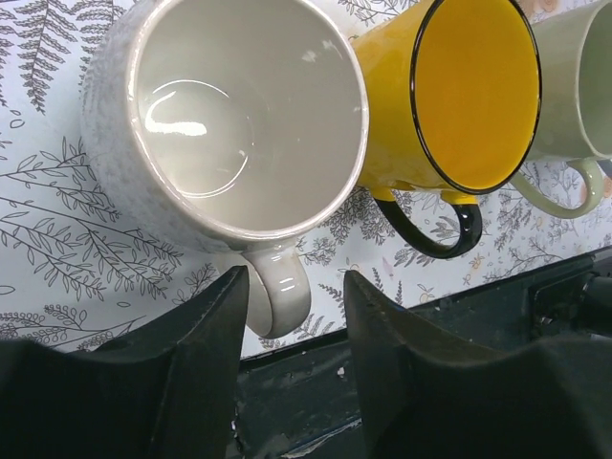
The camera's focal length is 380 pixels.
Find a yellow mug. Give the pixel, then the depth in cm. Not visible? Then just say "n/a".
(469, 86), 20.0 centimeters

Locate a white speckled mug with one point. Not visible? Then just say "n/a".
(239, 115)

